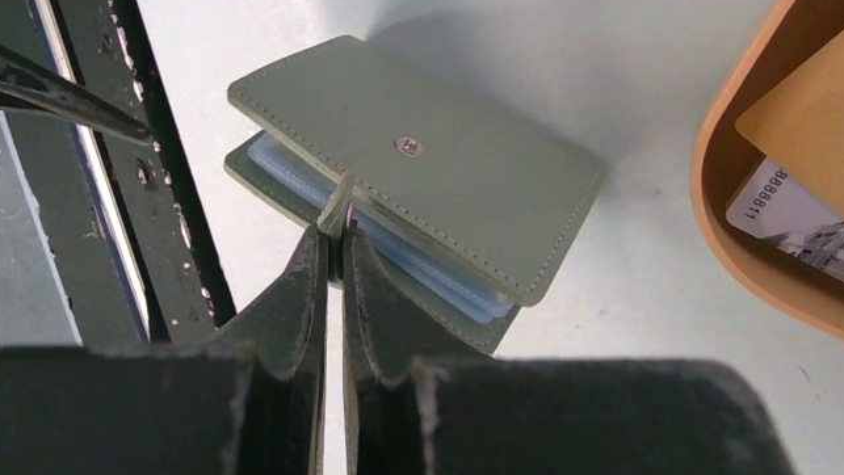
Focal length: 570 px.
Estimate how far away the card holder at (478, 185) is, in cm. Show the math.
Physical size ≈ 10.4 cm
Opposite edges: (229, 92), (560, 263)
Apparent size = √((560 − 229)² + (263 − 92)²) = 373 px
Depth = focal length × physical size / apparent size = 570 × 10.4 / 373 = 15.9 cm
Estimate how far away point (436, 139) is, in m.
0.176
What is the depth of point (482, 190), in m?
0.163
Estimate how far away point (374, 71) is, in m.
0.198
